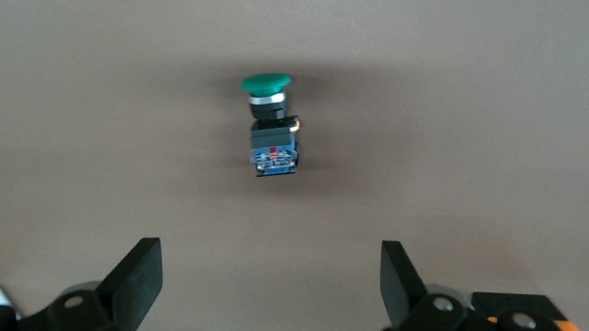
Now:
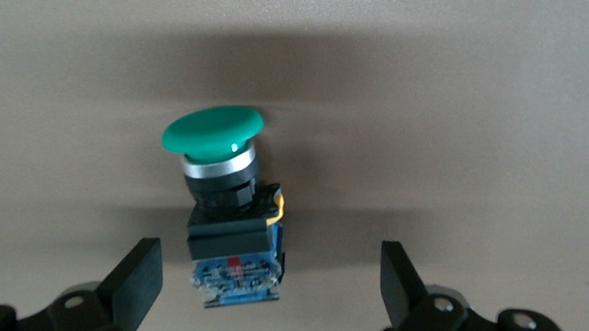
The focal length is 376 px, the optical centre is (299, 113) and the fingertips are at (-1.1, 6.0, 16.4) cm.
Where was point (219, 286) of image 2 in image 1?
[264, 164]
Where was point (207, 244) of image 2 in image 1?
[259, 139]
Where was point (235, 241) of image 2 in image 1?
[273, 138]
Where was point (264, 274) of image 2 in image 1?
[288, 158]
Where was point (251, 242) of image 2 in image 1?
[282, 139]
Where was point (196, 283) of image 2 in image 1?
[253, 162]
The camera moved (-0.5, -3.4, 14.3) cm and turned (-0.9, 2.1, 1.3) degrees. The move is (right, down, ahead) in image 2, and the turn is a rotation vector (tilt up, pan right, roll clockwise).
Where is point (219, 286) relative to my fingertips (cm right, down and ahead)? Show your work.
Same point in image 1: (264, 164)
Lens distortion: small
Without the rotation = (264, 164) rotated by (0.9, -2.1, -1.3) degrees = (251, 159)
Shift in y = 159 − 286 = -127 px
Pixels from centre = 159 − 113 = 46 px
Depth = (focal length × move down − pixels from centre × move ahead) ÷ shift = (376 × (-3.4) − 46 × 14.3) ÷ (-127) = (-1278.4 − 657.8) ÷ (-127) = -1936.2 ÷ (-127) = 15.2 cm
Right of the camera = (x − centre x) × depth ÷ focal length = (219 − 299) × 15.2 ÷ 376 = -3.2 cm
Down from the camera = (y − centre y) × depth ÷ focal length = (286 − 113) × 15.2 ÷ 376 = 7.0 cm
Offset = (right, down, depth) − fingertips = (-3.2, 7.0, 15.2) − (-1.1, 6.0, 16.4) = (-2.1, 1.0, -1.2) cm
Between the fingers? maybe
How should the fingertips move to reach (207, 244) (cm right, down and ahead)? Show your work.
Same point in image 1: (259, 139)
Lens distortion: small
Without the rotation = (259, 139) rotated by (0.9, -2.1, -1.3) degrees = (246, 134)
Shift in y = 134 − 244 = -110 px
Pixels from centre = 134 − 113 = 21 px
Depth = (focal length × move down − pixels from centre × move ahead) ÷ shift = (376 × (-3.4) − 21 × 14.3) ÷ (-110) = (-1278.4 − 300.3) ÷ (-110) = -1578.7 ÷ (-110) = 14.4 cm
Right of the camera = (x − centre x) × depth ÷ focal length = (207 − 299) × 14.4 ÷ 376 = -3.5 cm
Down from the camera = (y − centre y) × depth ÷ focal length = (244 − 113) × 14.4 ÷ 376 = 5.0 cm
Offset = (right, down, depth) − fingertips = (-3.5, 5.0, 14.4) − (-1.1, 6.0, 16.4) = (-2.4, -1.0, -2.0) cm
Between the fingers? maybe
